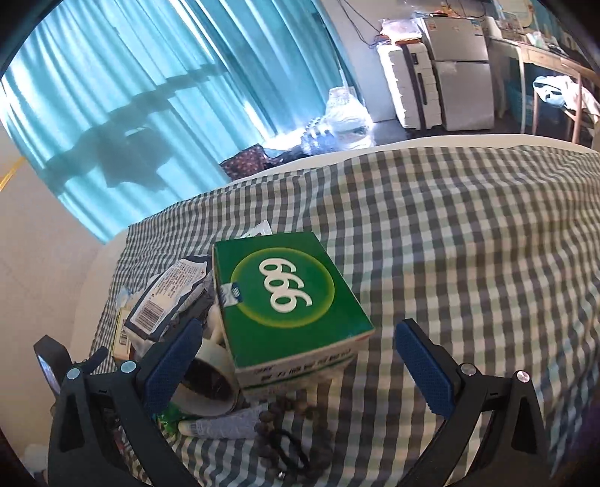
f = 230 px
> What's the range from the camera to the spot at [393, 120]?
Close to 57.0 in.
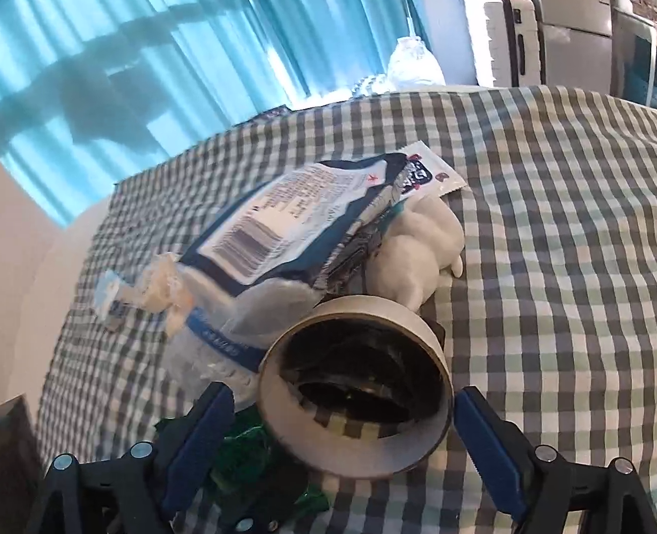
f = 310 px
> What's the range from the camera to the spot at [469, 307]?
Close to 6.0 in.
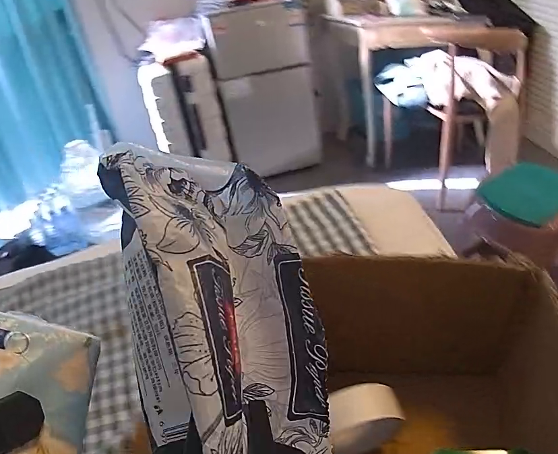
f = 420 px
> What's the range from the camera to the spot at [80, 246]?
Close to 65.1 in.
